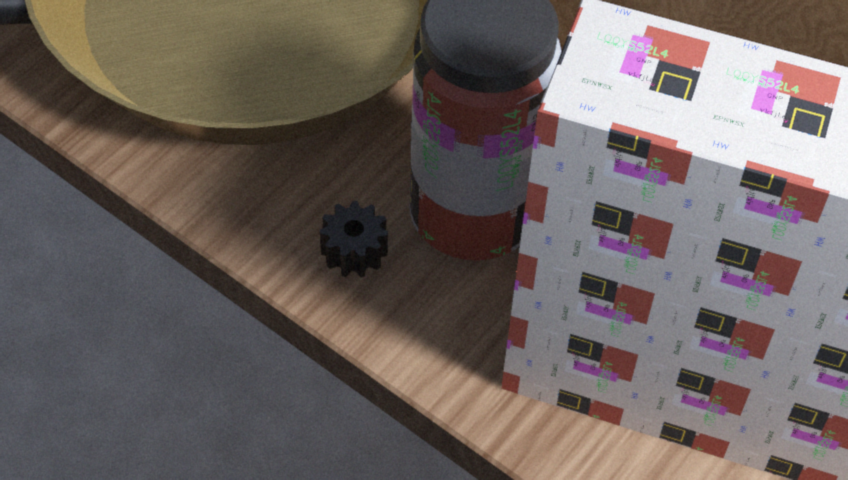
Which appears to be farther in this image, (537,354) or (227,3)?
(227,3)

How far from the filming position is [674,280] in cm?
63.9

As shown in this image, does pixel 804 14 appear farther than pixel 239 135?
No

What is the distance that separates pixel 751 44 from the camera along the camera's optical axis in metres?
0.60

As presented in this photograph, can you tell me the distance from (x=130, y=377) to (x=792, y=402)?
1226 mm

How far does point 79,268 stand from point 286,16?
1.06 meters

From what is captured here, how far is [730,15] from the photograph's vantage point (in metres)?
0.71

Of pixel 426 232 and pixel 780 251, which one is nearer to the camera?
pixel 780 251

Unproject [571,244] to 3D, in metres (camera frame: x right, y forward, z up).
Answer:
(0.060, 0.643, -0.002)

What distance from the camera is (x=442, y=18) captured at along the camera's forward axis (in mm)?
694

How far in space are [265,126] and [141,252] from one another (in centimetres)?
114.2

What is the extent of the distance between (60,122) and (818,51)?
0.40 m

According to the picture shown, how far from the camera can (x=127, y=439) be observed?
69.22 inches

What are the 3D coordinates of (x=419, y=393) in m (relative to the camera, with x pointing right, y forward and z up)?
(-0.002, 0.756, -0.073)

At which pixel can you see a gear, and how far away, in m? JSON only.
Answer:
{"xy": [354, 239], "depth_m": 0.782}

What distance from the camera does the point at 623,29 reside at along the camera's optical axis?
60.5 centimetres

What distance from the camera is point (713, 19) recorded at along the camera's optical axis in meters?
0.72

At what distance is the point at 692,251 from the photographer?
61.9cm
